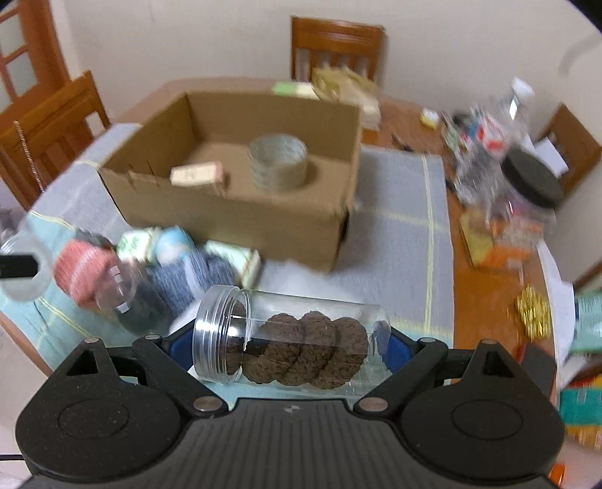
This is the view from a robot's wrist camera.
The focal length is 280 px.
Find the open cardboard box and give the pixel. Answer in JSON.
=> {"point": [241, 222]}
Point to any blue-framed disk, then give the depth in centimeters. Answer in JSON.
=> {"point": null, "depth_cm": null}
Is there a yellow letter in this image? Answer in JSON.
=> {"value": false}
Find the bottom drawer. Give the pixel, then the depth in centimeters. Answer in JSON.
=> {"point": null, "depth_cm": null}
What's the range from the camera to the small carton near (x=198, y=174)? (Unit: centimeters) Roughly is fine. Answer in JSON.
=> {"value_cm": 38}
